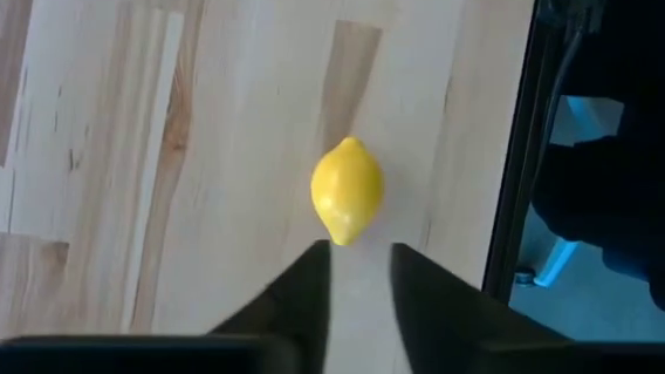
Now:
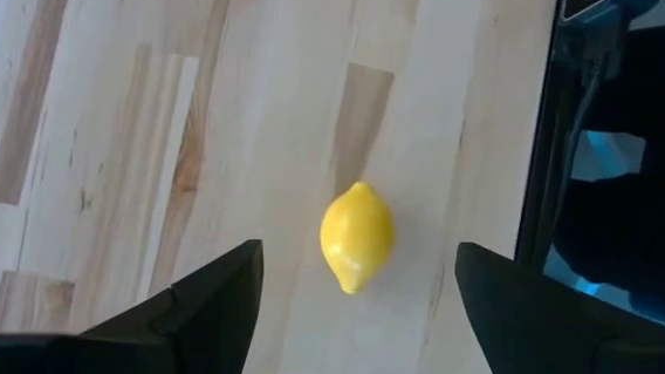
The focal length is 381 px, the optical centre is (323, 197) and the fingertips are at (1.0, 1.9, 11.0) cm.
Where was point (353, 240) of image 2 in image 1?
[343, 194]
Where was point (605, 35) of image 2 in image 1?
out of view
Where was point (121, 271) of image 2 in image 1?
[113, 230]
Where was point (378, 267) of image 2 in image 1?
[368, 219]
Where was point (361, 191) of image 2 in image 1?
[350, 146]
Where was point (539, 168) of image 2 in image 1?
[521, 126]
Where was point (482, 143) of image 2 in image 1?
[468, 99]
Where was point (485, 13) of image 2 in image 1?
out of view
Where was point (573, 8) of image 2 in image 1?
out of view
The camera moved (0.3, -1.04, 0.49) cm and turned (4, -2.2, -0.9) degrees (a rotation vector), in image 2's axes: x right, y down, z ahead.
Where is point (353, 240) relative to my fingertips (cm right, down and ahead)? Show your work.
In image 1: (343, 194)
Lens distortion: small
Corrected for the turn = (343, 194) rotated by (-4, 2.2, 0.9) degrees = (358, 221)
Parallax in y = 221 - 240 = -19 px
Pixels from centre = 221 - 197 = 24 px
Depth = (focal length * move down - pixels from centre * move ahead) / parallax = (381 * (-1.04) - 24 * 0.49) / (-19) = (-396.24 - 11.76) / (-19) = -408 / (-19) = 21.5 cm
Right of the camera = (x - centre x) * depth / focal length = (353 - 323) * 21.5 / 381 = 1.7 cm
Down from the camera = (y - centre y) * depth / focal length = (240 - 197) * 21.5 / 381 = 2.4 cm
From the fingertips = (right, down, depth) - fingertips = (1.7, 2.4, 21.5) - (1.0, 1.9, 11.0) = (0.7, 0.5, 10.5) cm
If I closed now, would that point be between the fingertips? no
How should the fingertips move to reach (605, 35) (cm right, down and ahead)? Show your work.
In image 1: out of view, so can't triangulate
Estimated depth ~ 22.5 cm
Right of the camera ~ 16.9 cm
Down from the camera ~ -9.7 cm
From the fingertips = (right, down, depth) - fingertips = (16.9, -9.7, 22.5) - (1.0, 1.9, 11.0) = (15.9, -11.6, 11.5) cm
If I closed now, would that point be between the fingertips? no
